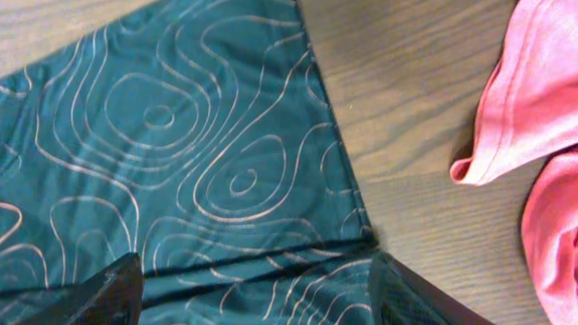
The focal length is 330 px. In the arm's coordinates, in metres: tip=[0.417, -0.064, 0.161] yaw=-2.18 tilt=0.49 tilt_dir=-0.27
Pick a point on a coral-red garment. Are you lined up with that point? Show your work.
Coral-red garment: at (550, 219)
Where the gripper would land: (290, 209)
Gap right in the picture ~ 0.170 m
Gap up in the picture ~ 0.001 m
Picture right, in the arm's axes = (cos(yaw), sin(yaw)) = (cos(-2.18), sin(-2.18)) = (-0.572, -0.820)
Picture up, in the arm's axes = (-sin(yaw), cos(yaw)) = (0.820, -0.572)
Move = gap right * picture right + gap up * picture up = 0.170 * (-0.572, -0.820) + 0.001 * (0.820, -0.572) = (-0.096, -0.140) m
Goal = tip + move = (0.417, -0.064) + (-0.096, -0.140) = (0.321, -0.204) m
Length of the move = sqrt((-0.096)**2 + (-0.140)**2) = 0.170 m
Lined up (within 0.02 m)? 0.170 >= 0.02, so no
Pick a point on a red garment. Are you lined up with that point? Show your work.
Red garment: at (528, 112)
Where the gripper would land: (290, 209)
Gap right in the picture ~ 0.162 m
Gap up in the picture ~ 0.073 m
Picture right, in the arm's axes = (cos(yaw), sin(yaw)) = (cos(-2.18), sin(-2.18)) = (-0.572, -0.820)
Picture up, in the arm's axes = (-sin(yaw), cos(yaw)) = (0.820, -0.572)
Move = gap right * picture right + gap up * picture up = 0.162 * (-0.572, -0.820) + 0.073 * (0.820, -0.572) = (-0.033, -0.175) m
Goal = tip + move = (0.417, -0.064) + (-0.033, -0.175) = (0.384, -0.239) m
Length of the move = sqrt((-0.033)**2 + (-0.175)**2) = 0.178 m
Lined up (within 0.02 m)? 0.178 >= 0.02, so no
